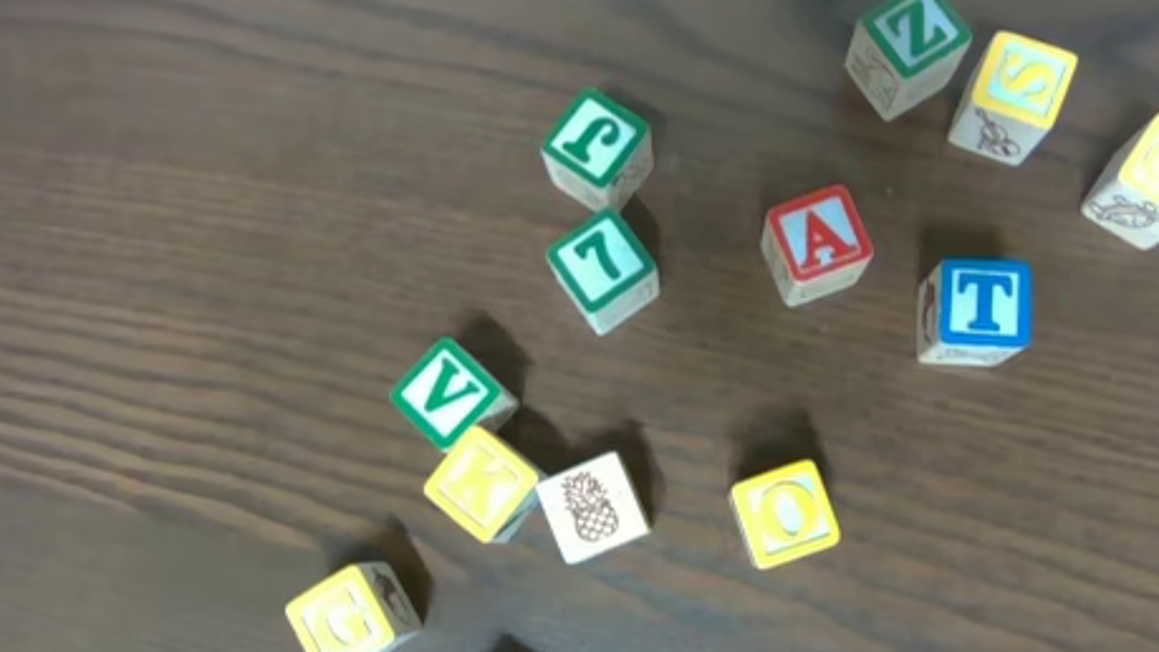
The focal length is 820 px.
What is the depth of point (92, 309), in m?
0.34
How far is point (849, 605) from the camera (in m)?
0.30
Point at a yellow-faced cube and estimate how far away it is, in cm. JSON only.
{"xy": [781, 501], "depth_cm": 27.6}
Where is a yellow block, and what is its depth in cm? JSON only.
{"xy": [1026, 66], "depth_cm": 28.7}
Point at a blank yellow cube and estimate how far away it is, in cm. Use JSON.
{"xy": [354, 617], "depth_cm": 28.1}
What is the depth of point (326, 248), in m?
0.33
